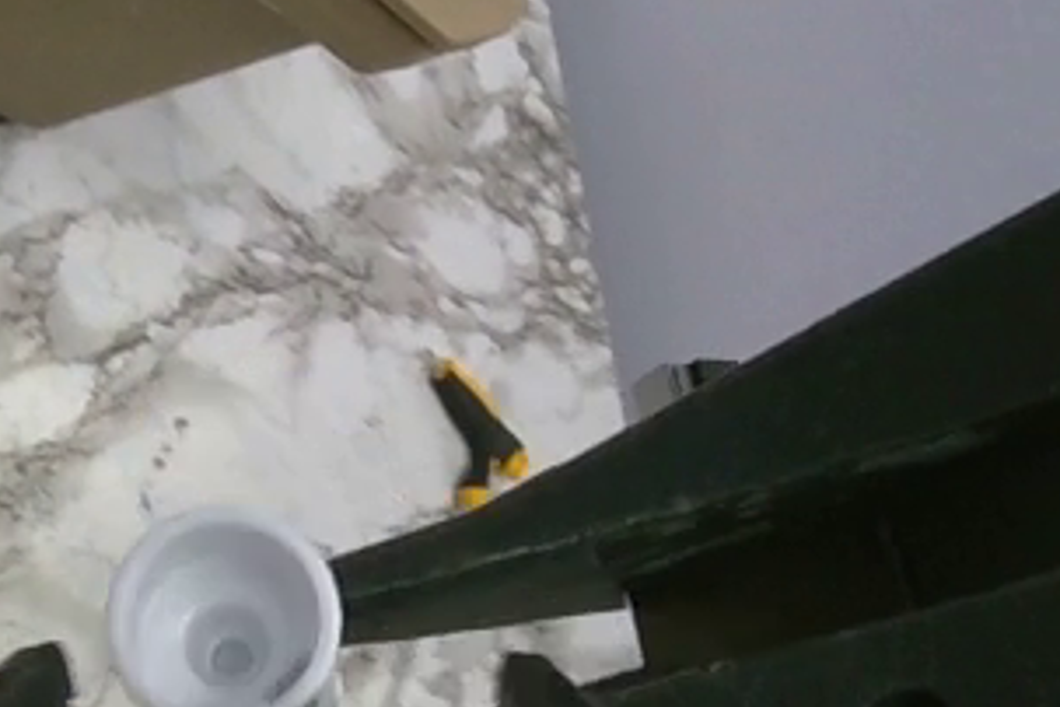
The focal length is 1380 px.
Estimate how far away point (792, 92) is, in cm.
75.8
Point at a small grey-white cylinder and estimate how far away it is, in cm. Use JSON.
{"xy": [229, 596], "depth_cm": 11.7}
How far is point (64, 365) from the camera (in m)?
0.483
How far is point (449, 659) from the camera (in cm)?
65.1
